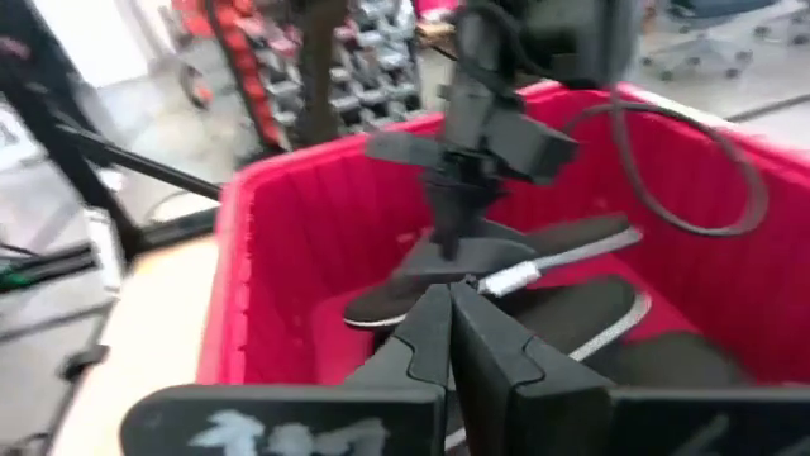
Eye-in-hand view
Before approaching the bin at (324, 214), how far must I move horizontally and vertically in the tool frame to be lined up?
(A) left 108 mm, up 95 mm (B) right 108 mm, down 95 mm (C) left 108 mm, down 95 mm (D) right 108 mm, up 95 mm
C
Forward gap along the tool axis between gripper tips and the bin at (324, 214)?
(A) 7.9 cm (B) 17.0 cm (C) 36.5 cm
C
